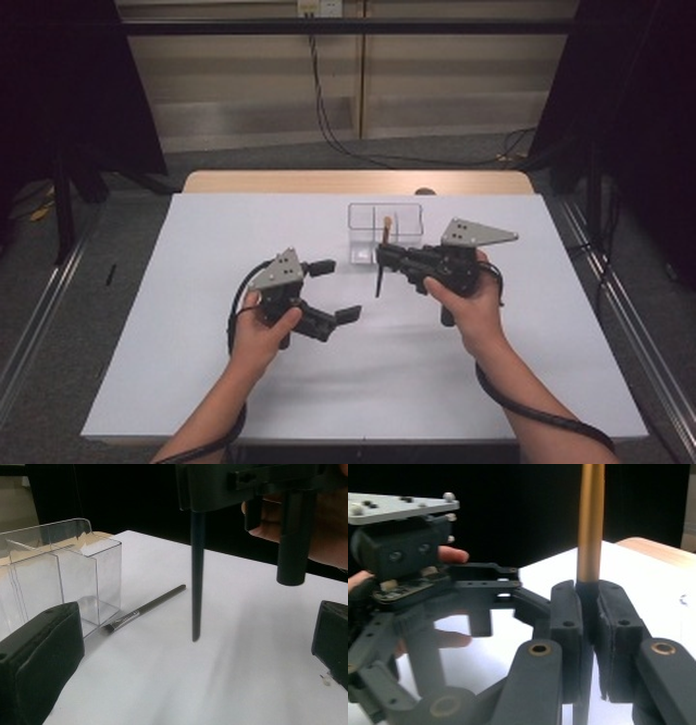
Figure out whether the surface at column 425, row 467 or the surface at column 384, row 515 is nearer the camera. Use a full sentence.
When the surface at column 384, row 515 and the surface at column 425, row 467 are compared by distance to the camera, the closer is the surface at column 384, row 515.
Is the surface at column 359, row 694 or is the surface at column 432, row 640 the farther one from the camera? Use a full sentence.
Looking at the surface at column 359, row 694 and the surface at column 432, row 640, the one further back is the surface at column 432, row 640.
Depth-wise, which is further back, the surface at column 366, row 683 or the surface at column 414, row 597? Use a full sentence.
Of the pair the surface at column 366, row 683 and the surface at column 414, row 597, the one farther out is the surface at column 414, row 597.
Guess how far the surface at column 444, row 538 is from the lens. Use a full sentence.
The distance between the camera and the surface at column 444, row 538 comes out to 21.6 cm.
